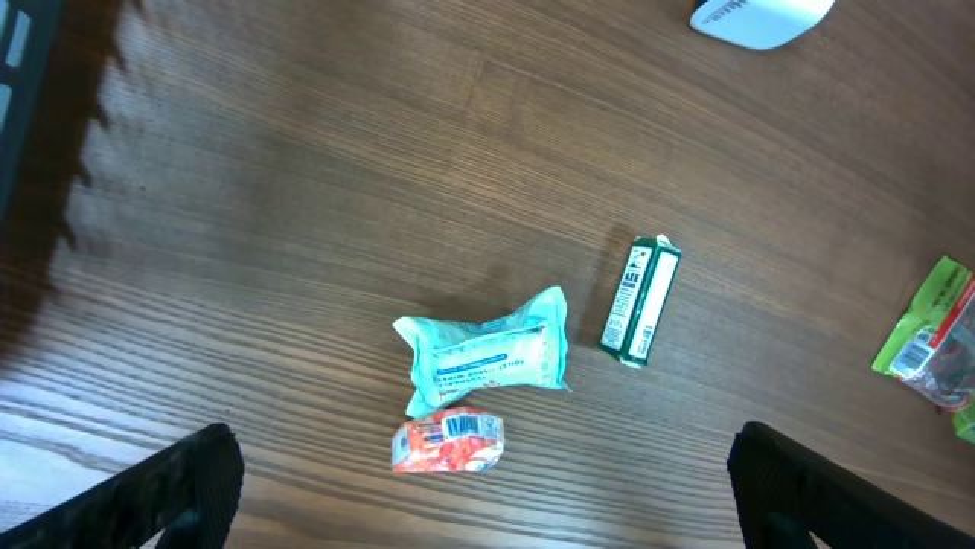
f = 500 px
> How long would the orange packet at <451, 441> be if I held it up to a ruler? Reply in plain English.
At its longest, the orange packet at <451, 441> measures roughly 7.5 cm.
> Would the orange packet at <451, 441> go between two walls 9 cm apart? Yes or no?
Yes.
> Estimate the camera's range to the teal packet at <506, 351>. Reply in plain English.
The teal packet at <506, 351> has a depth from the camera of 33.6 cm.
